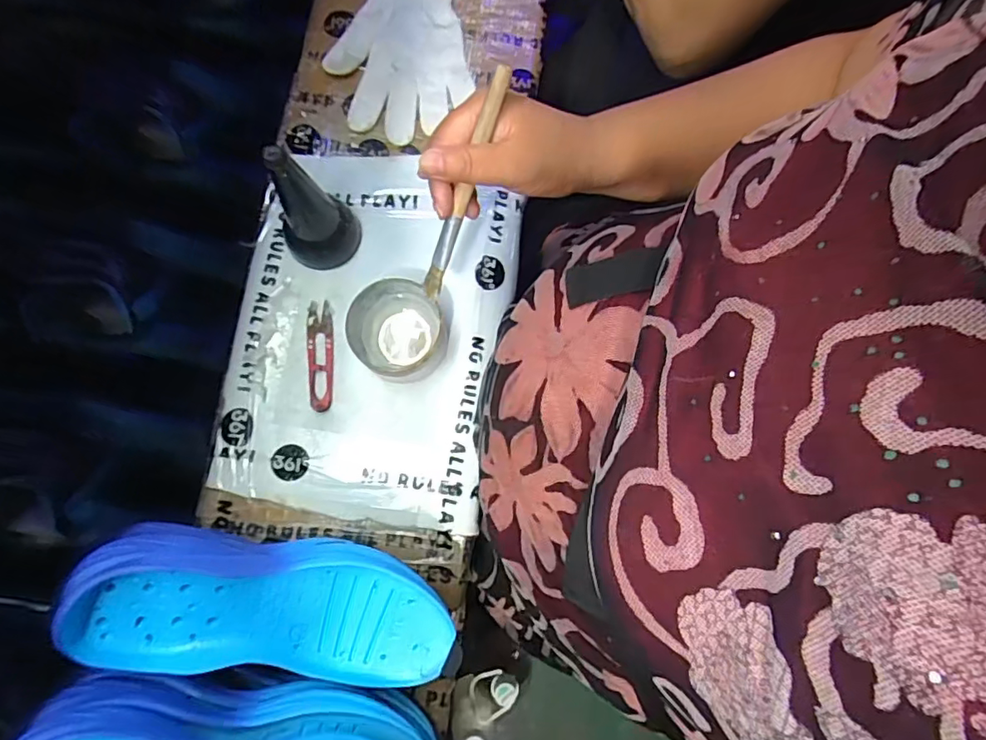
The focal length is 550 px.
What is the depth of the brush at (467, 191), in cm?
35.5
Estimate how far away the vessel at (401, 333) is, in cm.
49.2
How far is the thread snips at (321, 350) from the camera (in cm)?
51.1
